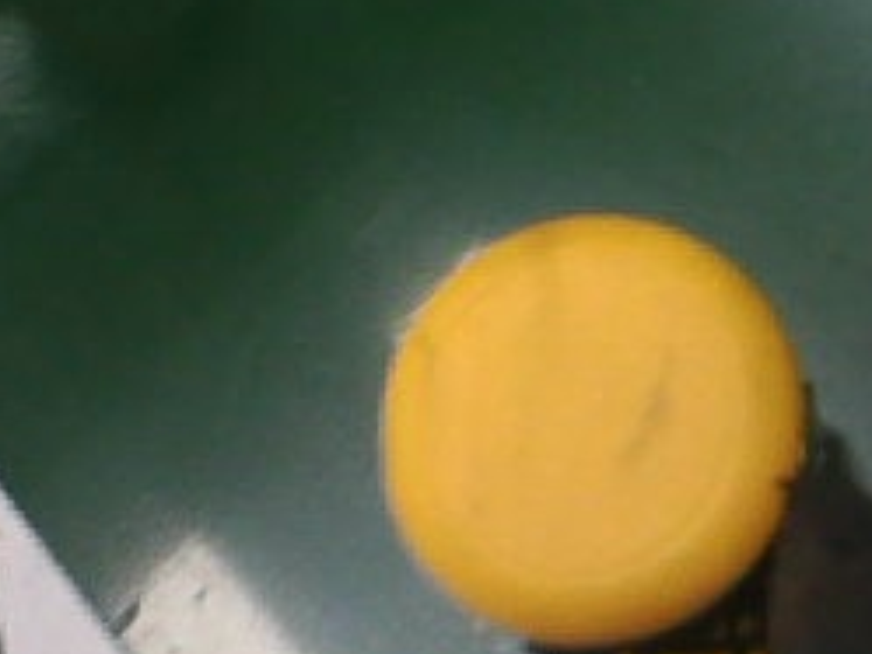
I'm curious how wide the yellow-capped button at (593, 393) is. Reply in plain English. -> Edge to edge, the yellow-capped button at (593, 393) spans 1.5 inches.
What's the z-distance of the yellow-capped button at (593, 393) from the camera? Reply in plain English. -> The yellow-capped button at (593, 393) has a depth from the camera of 6.1 inches.
